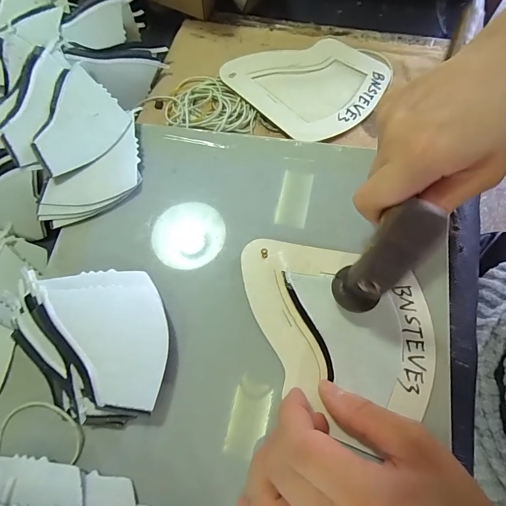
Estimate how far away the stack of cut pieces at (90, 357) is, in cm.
21.0
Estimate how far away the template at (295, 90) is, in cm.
30.9
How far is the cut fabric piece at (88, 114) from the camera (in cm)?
26.7
